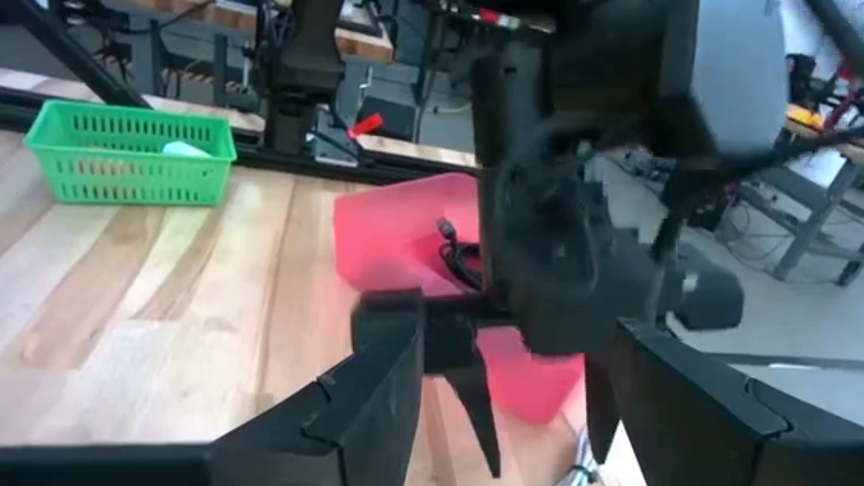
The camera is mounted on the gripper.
Q1. What depth does the camera see the pink bin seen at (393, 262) at? Tell me briefly.
A1. About 39.1 cm.

Q2. Would a move to the left bring the gripper in line with the pink bin? True or false?
A2. True

